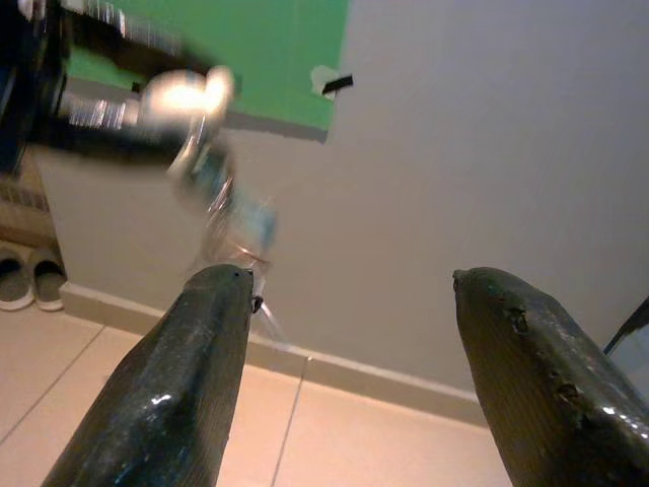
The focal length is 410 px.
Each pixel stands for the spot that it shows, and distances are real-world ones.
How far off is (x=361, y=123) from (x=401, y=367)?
57.0cm

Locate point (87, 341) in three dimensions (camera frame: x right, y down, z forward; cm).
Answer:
(-57.9, 25.2, 100.7)

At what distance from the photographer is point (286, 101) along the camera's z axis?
67.6cm

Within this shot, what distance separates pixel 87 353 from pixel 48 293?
221 millimetres

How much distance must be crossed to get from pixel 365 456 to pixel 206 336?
927mm

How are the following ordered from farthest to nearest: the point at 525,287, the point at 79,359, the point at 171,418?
1. the point at 79,359
2. the point at 525,287
3. the point at 171,418

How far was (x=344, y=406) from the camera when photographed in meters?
0.954

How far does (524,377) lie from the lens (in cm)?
6.7

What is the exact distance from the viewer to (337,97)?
659 mm

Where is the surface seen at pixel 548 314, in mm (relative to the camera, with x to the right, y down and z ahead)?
(39, 13, 70)

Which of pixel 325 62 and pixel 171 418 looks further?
pixel 325 62

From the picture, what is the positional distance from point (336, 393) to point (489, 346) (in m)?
0.966

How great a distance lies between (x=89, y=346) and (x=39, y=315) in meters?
0.185

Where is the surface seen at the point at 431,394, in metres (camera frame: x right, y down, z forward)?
(0.248, 0.356, 0.939)

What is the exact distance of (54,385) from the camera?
908 mm

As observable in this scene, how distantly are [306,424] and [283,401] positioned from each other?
7.7 cm

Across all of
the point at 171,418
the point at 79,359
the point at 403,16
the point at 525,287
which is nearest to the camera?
the point at 171,418

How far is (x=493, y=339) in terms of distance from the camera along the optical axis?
3.06 inches

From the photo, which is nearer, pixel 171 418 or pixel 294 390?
pixel 171 418

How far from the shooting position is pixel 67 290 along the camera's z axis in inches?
40.39

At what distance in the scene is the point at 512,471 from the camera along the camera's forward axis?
0.239 feet

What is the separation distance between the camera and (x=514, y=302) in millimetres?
74

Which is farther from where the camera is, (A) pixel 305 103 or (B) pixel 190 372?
(A) pixel 305 103
